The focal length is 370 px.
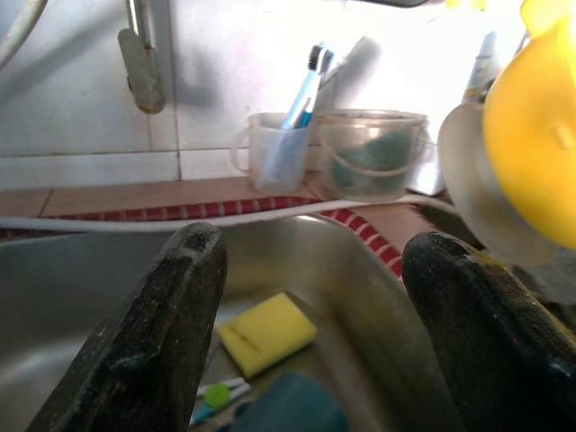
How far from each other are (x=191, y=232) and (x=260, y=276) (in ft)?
1.09

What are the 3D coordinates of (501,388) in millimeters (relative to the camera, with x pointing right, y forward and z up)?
(37, 64, -31)

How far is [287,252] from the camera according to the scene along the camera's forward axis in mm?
410

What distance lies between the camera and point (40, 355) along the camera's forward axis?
347mm

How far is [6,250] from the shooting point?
0.31 meters

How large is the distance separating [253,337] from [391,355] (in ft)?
0.48

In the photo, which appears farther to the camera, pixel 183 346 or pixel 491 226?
pixel 491 226

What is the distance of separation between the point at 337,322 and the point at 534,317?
359 millimetres

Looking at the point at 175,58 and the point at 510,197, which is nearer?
the point at 510,197

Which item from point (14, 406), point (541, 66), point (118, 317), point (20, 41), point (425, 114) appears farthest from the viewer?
point (425, 114)

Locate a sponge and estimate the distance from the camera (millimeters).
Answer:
(265, 330), 397 millimeters

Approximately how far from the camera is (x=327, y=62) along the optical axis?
344 mm

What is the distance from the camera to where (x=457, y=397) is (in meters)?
0.08

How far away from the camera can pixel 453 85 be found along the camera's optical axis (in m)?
0.39

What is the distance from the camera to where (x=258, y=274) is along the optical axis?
41.7cm

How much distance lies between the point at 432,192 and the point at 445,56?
0.15 m

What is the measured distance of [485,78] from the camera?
421mm

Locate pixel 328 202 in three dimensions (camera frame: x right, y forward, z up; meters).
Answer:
(0.040, 0.399, 0.013)
